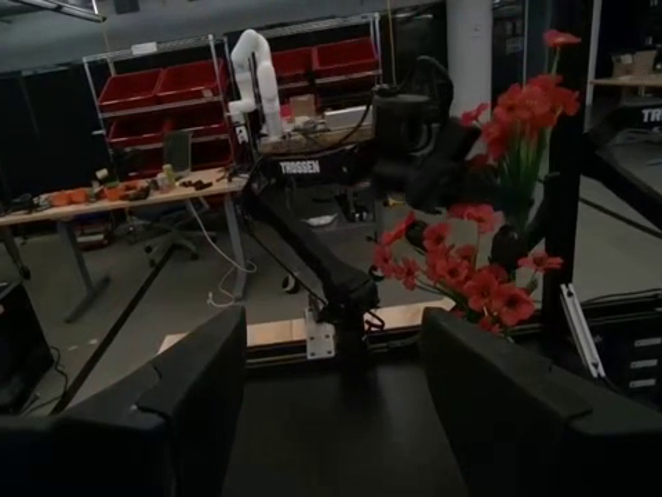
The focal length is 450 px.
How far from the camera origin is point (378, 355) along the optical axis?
849 mm

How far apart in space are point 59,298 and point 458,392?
399.3 cm

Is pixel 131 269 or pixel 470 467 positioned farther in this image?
pixel 131 269

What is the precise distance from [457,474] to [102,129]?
395.2 cm

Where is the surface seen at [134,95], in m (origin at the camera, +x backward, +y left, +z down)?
(-3.798, 1.728, -1.340)

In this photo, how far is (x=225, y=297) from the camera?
10.190 ft

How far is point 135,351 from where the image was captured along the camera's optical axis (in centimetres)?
256.3

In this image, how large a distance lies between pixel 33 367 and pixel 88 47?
3.462 m

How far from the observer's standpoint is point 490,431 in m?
0.078

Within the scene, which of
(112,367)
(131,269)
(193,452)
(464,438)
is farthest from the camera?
(131,269)

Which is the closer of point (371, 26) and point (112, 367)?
point (112, 367)

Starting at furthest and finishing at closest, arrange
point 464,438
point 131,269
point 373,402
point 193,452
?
point 131,269 > point 373,402 > point 464,438 > point 193,452

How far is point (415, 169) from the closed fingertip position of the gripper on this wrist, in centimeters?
51.3

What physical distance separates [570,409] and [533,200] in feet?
1.781

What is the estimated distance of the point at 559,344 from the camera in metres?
0.817

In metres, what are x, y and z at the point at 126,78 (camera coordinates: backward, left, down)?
(-3.759, 1.785, -1.485)

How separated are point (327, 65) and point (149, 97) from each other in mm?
1881

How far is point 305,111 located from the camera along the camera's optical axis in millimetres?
3471

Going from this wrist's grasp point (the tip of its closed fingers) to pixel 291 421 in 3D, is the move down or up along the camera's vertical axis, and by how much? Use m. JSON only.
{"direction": "down", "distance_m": 0.257}

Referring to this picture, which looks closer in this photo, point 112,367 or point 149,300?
point 112,367

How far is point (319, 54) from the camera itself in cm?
467.4

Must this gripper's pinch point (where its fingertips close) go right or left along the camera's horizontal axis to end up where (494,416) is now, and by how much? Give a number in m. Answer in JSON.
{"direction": "right", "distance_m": 0.025}

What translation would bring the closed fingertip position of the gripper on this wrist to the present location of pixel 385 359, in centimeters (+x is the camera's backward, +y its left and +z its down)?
(-72.5, -9.7, 18.6)

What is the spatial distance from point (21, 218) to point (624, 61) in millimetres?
6942

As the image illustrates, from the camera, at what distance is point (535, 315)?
89.5cm

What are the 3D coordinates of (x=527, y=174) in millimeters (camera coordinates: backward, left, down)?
(-531, -225, -85)

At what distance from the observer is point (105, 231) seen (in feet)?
15.750
